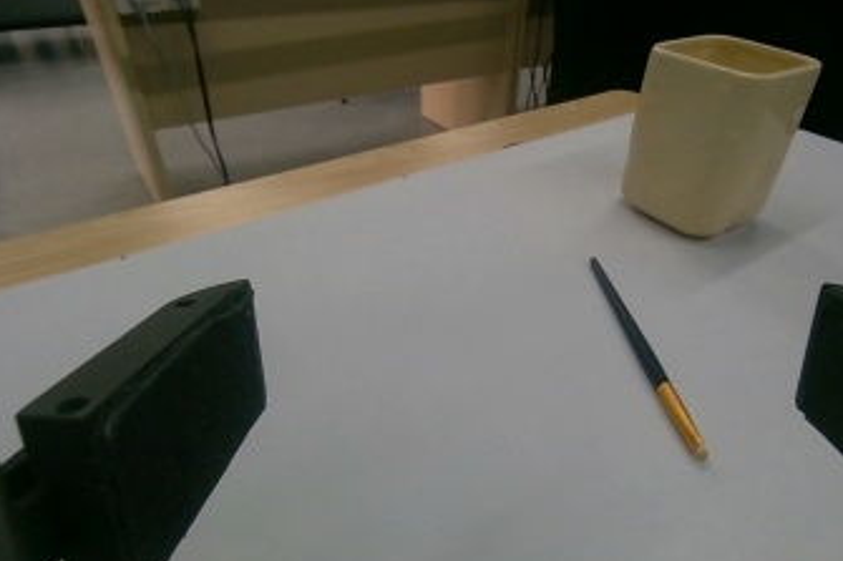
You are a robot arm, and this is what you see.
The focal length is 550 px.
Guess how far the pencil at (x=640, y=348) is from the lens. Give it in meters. 0.274 m.
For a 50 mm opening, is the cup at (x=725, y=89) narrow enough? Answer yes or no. No.
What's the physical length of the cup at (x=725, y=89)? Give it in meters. 0.138 m.
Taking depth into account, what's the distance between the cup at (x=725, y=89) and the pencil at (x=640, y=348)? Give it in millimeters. 159 mm.
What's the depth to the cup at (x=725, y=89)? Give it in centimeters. 30.7 cm.
